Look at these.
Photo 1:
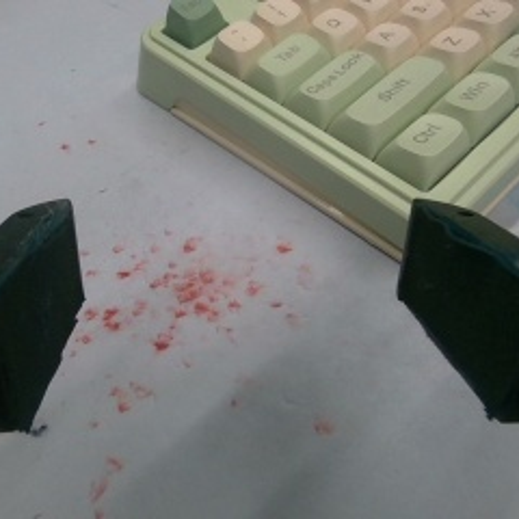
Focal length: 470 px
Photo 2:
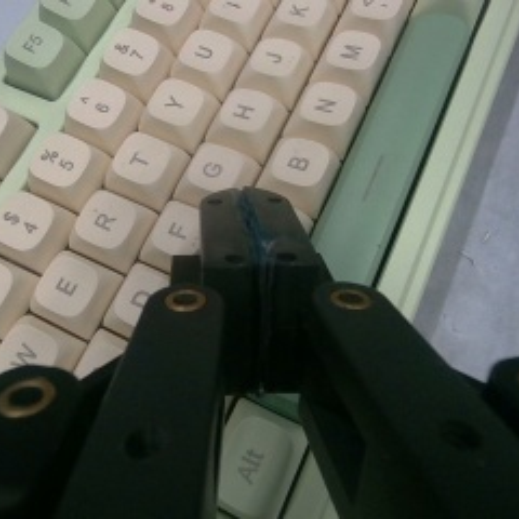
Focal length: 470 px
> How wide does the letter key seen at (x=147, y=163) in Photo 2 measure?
16 millimeters
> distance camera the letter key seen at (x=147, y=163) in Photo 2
122 millimeters
